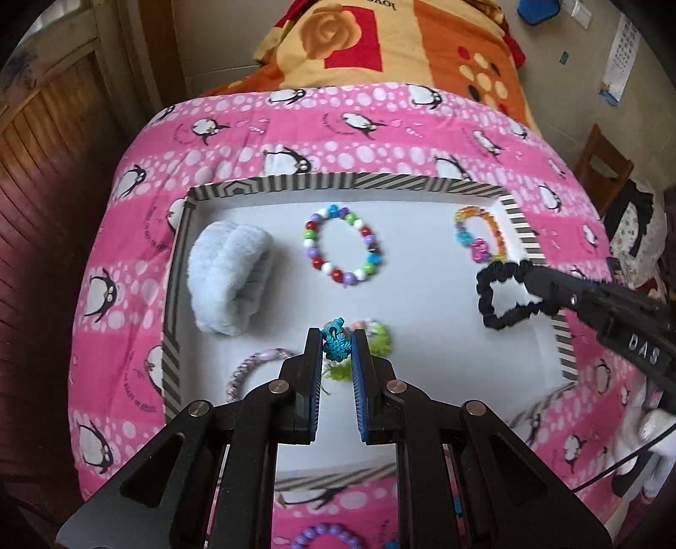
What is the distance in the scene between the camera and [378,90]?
0.284 meters

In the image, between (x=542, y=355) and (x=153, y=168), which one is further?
(x=153, y=168)

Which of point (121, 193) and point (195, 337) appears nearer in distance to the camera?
point (195, 337)

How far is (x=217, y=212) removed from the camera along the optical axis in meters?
0.217

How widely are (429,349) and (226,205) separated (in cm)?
21.2

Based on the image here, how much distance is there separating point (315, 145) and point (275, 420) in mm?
268

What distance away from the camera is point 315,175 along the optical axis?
206 mm

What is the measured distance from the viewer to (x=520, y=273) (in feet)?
0.461

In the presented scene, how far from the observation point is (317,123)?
27.0 cm

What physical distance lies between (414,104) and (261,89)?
0.853 ft

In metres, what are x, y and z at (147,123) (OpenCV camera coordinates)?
(-0.407, -0.334, 0.381)

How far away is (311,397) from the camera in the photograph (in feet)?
0.239

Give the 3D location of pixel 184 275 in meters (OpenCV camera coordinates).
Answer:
(-0.113, -0.001, 0.174)

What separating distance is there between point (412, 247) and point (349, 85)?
0.252m

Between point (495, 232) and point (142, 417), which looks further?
point (495, 232)

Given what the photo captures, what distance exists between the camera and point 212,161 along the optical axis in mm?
233

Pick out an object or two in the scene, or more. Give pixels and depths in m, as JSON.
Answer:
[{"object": "striped tray", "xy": [347, 183], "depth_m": 0.218}]

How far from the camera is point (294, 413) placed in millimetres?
68
